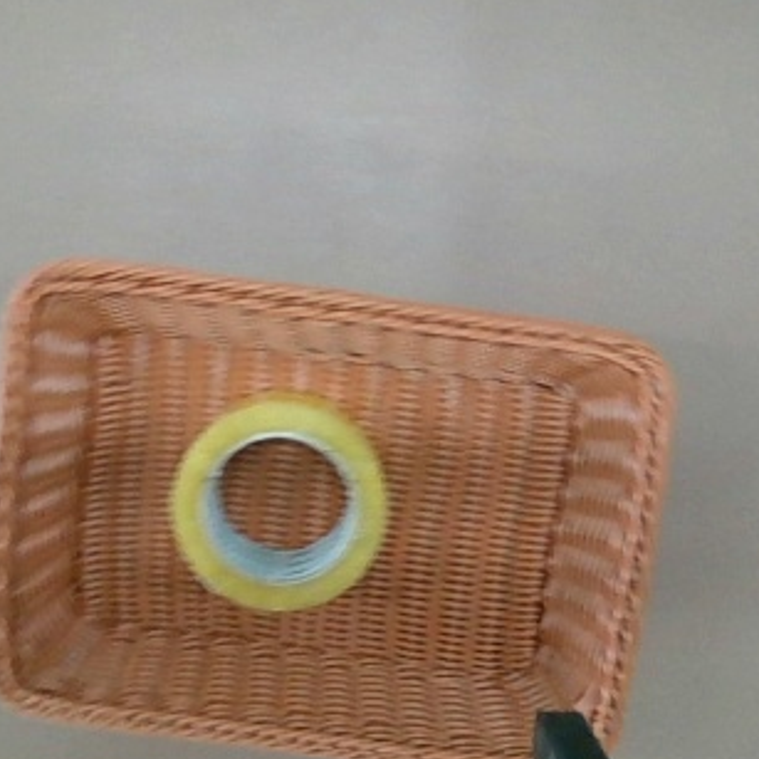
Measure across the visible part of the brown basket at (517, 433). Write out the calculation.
Actual size ≈ 25.0 cm
Edges: (287, 748), (348, 294)
Size in pixels = √((348 - 287)² + (748 - 294)²) = 458 px
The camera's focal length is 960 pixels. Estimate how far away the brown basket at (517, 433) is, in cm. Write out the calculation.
Depth = focal length × actual size / size in pixels = 960 × 25.0 / 458 = 52.4 cm
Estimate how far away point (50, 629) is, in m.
0.563
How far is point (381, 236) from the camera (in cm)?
54.6
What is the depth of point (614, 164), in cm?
54.0
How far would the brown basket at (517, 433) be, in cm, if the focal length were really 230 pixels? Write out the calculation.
Depth = focal length × actual size / size in pixels = 230 × 25.0 / 458 = 12.6 cm
